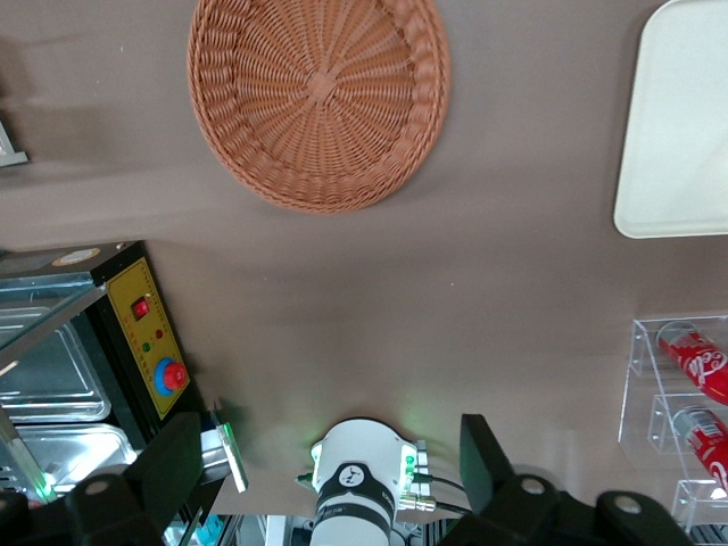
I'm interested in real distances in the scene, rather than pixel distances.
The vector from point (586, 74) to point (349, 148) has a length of 0.286 m.
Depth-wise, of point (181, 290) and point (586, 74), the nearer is point (586, 74).
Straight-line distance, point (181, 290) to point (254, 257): 0.139 m.
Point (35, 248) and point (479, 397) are 0.740 m apart.
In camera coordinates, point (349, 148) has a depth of 0.553 m.
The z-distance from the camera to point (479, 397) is 0.715 m.
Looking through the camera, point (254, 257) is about 0.650 m away.
